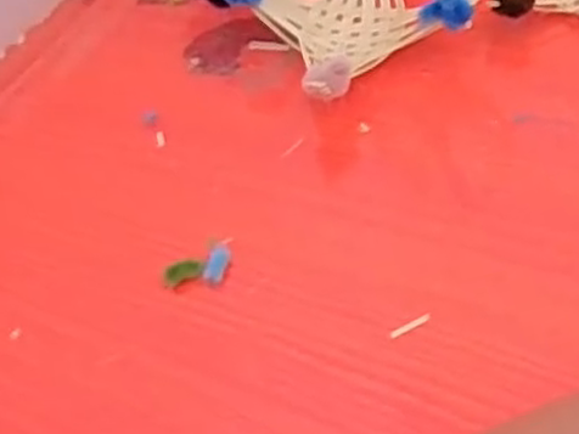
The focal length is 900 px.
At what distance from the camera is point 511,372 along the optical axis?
28.4 cm

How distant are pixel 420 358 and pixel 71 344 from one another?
12.2 centimetres

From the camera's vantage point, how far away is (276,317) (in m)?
0.31

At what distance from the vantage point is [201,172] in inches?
14.39

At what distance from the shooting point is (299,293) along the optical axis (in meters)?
0.32

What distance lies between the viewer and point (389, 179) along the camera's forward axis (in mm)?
351

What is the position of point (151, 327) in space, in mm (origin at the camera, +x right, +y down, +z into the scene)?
(-47, 38, 321)

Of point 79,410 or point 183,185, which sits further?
point 183,185

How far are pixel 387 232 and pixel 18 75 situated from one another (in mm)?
189

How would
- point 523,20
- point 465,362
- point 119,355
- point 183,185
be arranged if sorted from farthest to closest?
point 523,20 → point 183,185 → point 119,355 → point 465,362

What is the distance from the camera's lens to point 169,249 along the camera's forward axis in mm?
341

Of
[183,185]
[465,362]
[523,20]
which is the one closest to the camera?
[465,362]

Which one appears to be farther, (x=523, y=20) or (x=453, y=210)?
(x=523, y=20)

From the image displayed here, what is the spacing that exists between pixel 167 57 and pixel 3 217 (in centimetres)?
10.3

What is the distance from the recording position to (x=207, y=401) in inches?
11.72

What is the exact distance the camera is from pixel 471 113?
366mm

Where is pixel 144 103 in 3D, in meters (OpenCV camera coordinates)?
(-0.062, -0.049, 0.399)

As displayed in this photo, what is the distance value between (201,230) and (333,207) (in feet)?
0.17

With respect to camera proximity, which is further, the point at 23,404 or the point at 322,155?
the point at 322,155

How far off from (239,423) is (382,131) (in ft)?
0.46

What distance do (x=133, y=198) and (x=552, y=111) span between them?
0.562 feet

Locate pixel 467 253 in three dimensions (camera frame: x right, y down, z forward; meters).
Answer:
(0.064, 0.013, 0.319)

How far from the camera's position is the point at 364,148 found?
0.36 meters
